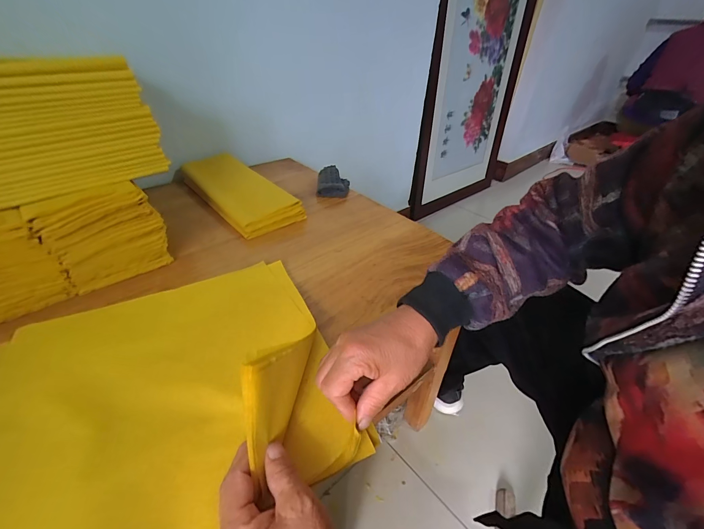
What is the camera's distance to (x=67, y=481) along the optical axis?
0.784ft

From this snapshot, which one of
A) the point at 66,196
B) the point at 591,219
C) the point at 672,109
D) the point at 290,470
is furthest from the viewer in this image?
the point at 672,109

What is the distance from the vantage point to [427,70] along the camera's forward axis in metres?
1.069

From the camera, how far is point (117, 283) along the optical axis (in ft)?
1.456

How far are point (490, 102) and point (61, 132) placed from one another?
64.63 inches

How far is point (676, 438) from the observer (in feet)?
0.610

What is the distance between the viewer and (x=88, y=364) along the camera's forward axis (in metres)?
0.326

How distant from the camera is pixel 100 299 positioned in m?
0.415

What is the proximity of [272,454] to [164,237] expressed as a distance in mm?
355

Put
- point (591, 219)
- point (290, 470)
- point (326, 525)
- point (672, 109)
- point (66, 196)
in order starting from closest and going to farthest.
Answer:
point (326, 525), point (290, 470), point (591, 219), point (66, 196), point (672, 109)

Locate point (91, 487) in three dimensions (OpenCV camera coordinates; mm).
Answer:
(-196, 167, 237)

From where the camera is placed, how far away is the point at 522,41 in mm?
1505

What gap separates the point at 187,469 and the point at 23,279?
32.3 cm

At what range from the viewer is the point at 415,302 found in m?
0.298

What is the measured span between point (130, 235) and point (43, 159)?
0.122 m

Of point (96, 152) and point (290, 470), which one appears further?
point (96, 152)

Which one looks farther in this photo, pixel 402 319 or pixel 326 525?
pixel 402 319

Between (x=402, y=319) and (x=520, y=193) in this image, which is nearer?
(x=402, y=319)

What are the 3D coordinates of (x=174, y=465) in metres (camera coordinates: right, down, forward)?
(-0.145, 0.165, 0.258)

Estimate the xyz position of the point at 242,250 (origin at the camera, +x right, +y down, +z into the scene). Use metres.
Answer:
(-0.181, -0.023, 0.522)

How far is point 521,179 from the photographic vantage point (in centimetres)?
201.7

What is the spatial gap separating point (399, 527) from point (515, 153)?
2043mm

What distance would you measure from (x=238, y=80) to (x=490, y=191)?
5.258ft
